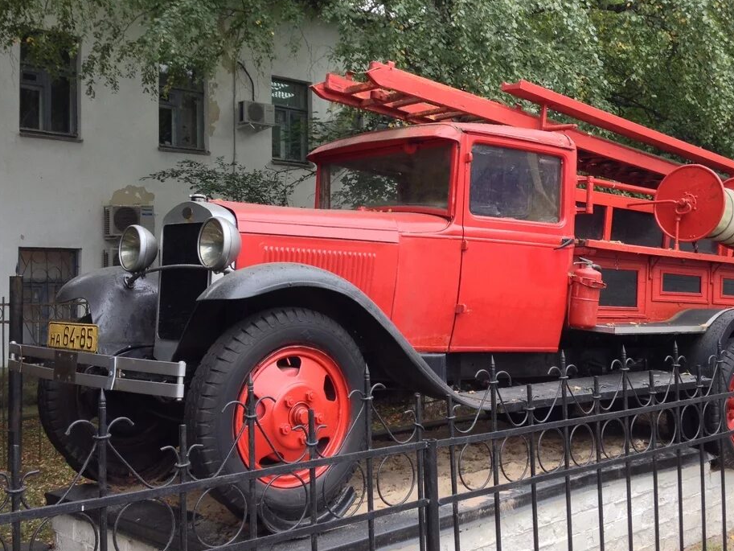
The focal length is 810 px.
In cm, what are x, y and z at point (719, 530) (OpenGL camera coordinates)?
(211, -153, -481)

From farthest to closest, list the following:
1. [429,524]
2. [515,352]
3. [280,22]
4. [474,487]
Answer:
[280,22] → [515,352] → [474,487] → [429,524]

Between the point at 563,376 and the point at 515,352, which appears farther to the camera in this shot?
the point at 515,352

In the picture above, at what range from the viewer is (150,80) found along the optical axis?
30.3 feet

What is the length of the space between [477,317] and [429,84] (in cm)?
140

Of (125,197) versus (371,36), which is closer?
(371,36)

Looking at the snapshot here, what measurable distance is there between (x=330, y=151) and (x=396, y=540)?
8.93 feet

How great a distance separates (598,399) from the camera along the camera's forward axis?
11.3ft

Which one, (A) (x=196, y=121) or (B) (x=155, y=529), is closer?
(B) (x=155, y=529)

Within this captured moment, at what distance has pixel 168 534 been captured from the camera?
3414 millimetres

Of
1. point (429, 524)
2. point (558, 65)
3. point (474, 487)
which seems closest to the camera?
point (429, 524)

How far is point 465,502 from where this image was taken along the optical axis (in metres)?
3.73

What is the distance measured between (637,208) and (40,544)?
4.48m

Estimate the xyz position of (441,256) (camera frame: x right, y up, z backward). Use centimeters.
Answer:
(42, 11, -449)

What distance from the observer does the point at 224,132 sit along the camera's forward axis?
13.0 metres

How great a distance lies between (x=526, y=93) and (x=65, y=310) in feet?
16.2

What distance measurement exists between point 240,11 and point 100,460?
681cm

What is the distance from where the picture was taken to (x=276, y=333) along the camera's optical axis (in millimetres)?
3420

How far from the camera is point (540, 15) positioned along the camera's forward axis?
301 inches

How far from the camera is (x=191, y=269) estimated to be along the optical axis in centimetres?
390

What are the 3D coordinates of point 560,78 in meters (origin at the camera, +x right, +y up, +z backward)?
(1.77, 1.80, -7.31)

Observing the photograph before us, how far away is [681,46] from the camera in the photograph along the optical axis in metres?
8.61

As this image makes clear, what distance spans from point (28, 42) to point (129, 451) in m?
7.35
